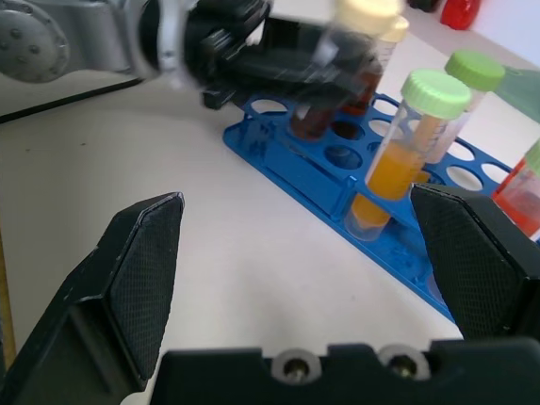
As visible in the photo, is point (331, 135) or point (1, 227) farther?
point (331, 135)

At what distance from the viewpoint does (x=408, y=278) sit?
247 millimetres

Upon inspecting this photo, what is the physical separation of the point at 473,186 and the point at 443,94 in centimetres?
13.4

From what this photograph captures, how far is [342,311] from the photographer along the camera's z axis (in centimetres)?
22.3

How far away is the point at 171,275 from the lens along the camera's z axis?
9.3 centimetres

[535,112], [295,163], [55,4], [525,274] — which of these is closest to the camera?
[525,274]

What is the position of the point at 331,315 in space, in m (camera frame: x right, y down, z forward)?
(0.036, 0.066, 0.219)

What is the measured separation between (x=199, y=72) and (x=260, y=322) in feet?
0.479

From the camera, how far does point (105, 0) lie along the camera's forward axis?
0.208 metres

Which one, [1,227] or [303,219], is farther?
[303,219]

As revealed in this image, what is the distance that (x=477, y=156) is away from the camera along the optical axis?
0.970 feet

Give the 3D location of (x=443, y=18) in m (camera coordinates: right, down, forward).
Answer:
(0.336, -0.357, 0.712)

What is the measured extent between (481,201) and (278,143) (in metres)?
0.200

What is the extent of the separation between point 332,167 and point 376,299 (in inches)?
3.51

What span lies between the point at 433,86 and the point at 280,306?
0.145 metres

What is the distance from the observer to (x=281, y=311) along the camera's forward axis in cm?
21.3

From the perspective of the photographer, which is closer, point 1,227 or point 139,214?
point 139,214

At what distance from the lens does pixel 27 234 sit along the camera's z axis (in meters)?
0.214

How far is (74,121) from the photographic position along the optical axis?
28.9 centimetres

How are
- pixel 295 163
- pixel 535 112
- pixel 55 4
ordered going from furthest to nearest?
1. pixel 535 112
2. pixel 295 163
3. pixel 55 4

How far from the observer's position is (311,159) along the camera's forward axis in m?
0.264

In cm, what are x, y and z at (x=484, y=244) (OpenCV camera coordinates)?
(4.0, 0.8, 7.0)

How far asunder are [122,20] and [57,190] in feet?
0.374
